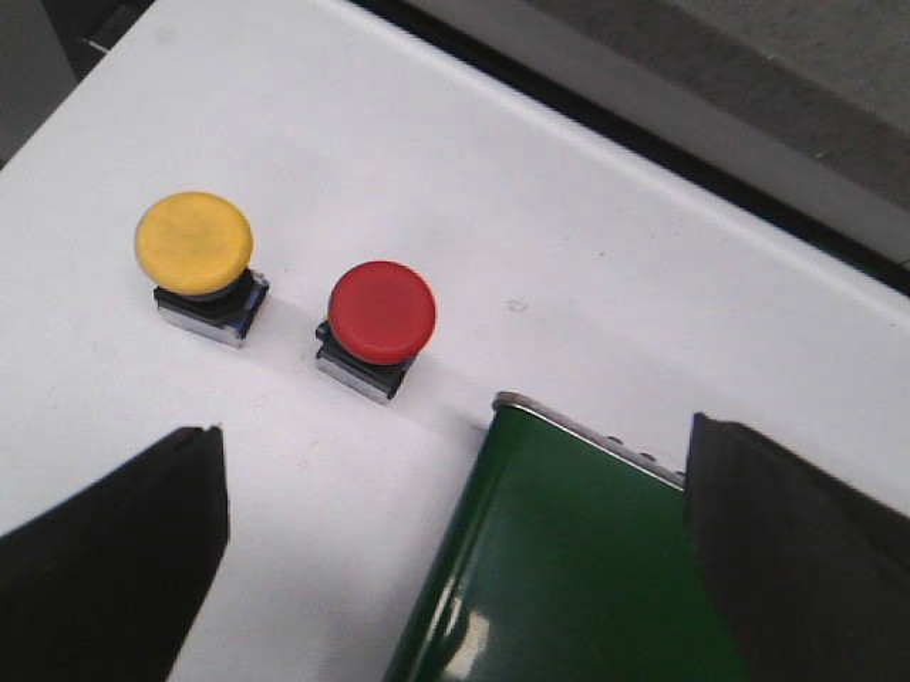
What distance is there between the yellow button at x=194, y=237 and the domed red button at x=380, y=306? 2.7 inches
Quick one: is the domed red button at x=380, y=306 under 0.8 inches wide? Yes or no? no
